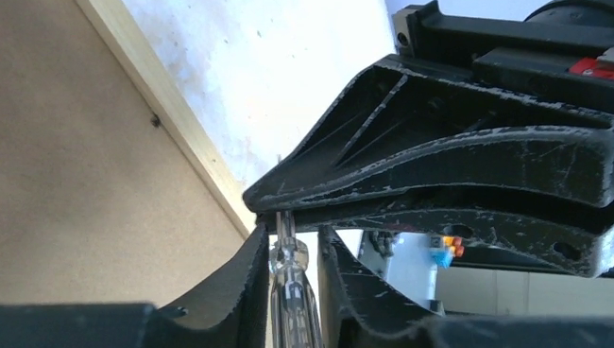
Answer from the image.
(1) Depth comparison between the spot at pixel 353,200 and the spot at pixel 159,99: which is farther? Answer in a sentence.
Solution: Of the spot at pixel 353,200 and the spot at pixel 159,99, the camera is farther from the spot at pixel 159,99.
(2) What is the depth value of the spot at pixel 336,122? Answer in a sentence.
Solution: From the viewpoint of this photo, the spot at pixel 336,122 is 17.3 cm away.
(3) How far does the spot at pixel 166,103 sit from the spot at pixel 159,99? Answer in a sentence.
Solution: The distance of the spot at pixel 159,99 from the spot at pixel 166,103 is about 0.5 cm.
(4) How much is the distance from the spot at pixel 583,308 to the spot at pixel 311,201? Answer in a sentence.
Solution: Going straight from the spot at pixel 583,308 to the spot at pixel 311,201 covers 502.9 cm.
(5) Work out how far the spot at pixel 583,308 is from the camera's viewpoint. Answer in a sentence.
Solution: The z-distance from the camera to the spot at pixel 583,308 is 412.0 cm.
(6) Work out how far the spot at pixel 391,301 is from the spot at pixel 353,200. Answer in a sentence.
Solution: Going straight from the spot at pixel 391,301 to the spot at pixel 353,200 covers 6.6 cm.
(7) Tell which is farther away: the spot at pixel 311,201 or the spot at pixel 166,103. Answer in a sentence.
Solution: In this photo, of the spot at pixel 311,201 and the spot at pixel 166,103, the more distant one is the spot at pixel 166,103.
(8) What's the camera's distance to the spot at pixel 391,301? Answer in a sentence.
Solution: The distance between the camera and the spot at pixel 391,301 comes out to 8.5 cm.
